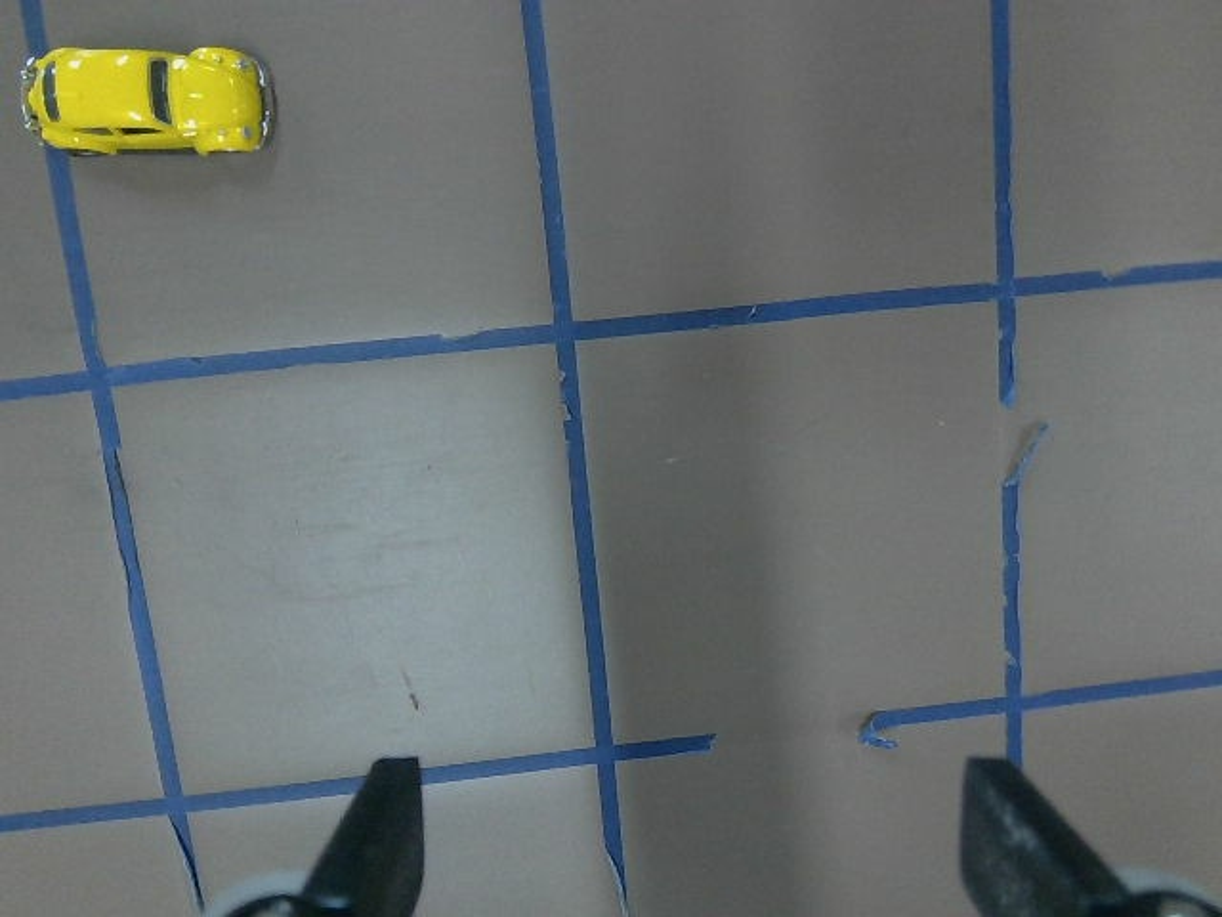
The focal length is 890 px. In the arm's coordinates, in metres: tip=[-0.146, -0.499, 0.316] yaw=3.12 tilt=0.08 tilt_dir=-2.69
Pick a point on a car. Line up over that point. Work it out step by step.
Car: at (90, 100)
Where the gripper would land: (602, 523)
Offset right in the picture ~ -0.233 m
Offset up in the picture ~ 0.210 m
Picture right, in the arm's axes = (cos(yaw), sin(yaw)) = (cos(3.12), sin(3.12)) = (-1.000, 0.022)
Picture up, in the arm's axes = (-sin(yaw), cos(yaw)) = (-0.022, -1.000)
Move = offset right * picture right + offset up * picture up = -0.233 * (-1.000, 0.022) + 0.210 * (-0.022, -1.000) = (0.228, -0.215) m
New position = tip + move = (-0.146, -0.499) + (0.228, -0.215) = (0.082, -0.714) m
Length of the move = sqrt(0.228**2 + (-0.215)**2) = 0.313 m
Lined up already (within 0.02 m)? 0.313 >= 0.02, so no
